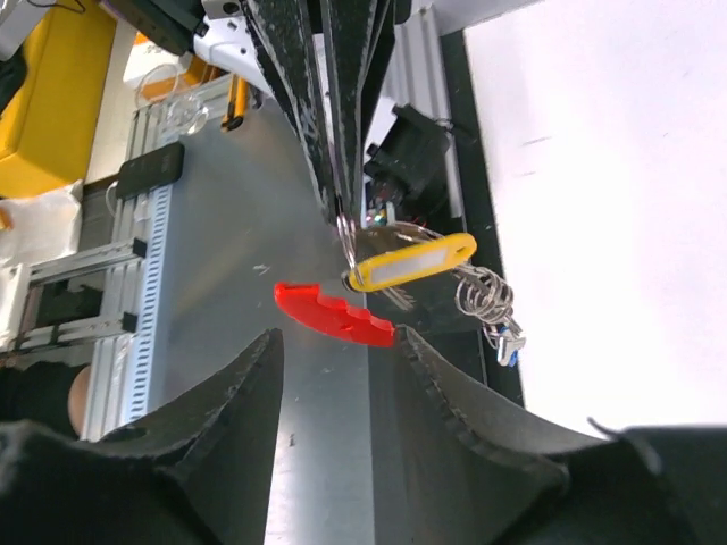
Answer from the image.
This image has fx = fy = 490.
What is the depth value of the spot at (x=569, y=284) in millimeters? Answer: About 510 mm.
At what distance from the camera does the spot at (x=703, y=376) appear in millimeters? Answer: About 441 mm.
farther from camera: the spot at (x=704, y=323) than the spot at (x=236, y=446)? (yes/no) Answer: Yes.
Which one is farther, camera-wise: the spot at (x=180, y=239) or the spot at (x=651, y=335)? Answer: The spot at (x=180, y=239).
